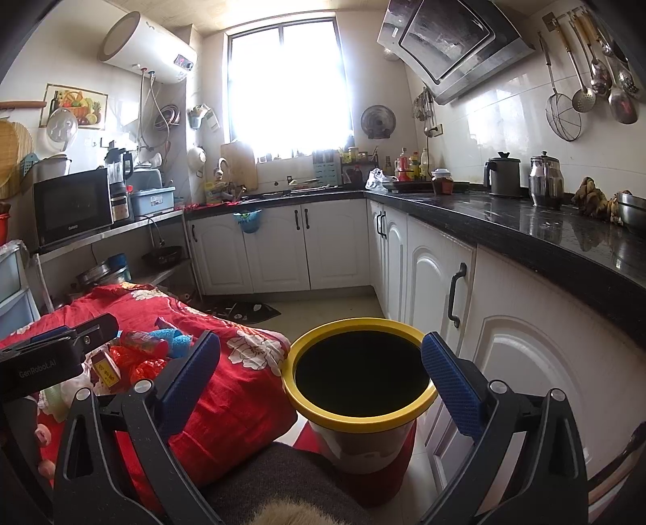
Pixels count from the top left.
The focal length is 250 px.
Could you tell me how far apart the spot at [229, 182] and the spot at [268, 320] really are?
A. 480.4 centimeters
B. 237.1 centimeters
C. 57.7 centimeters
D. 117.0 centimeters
D
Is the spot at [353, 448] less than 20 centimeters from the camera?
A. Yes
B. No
B
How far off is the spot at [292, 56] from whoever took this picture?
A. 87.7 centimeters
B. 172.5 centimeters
B
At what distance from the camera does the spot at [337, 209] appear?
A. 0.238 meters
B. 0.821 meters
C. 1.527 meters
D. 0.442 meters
C
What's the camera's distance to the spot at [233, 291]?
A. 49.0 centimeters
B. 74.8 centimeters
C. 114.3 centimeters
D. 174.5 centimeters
D
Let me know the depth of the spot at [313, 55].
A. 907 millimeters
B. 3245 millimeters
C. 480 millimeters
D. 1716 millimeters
D
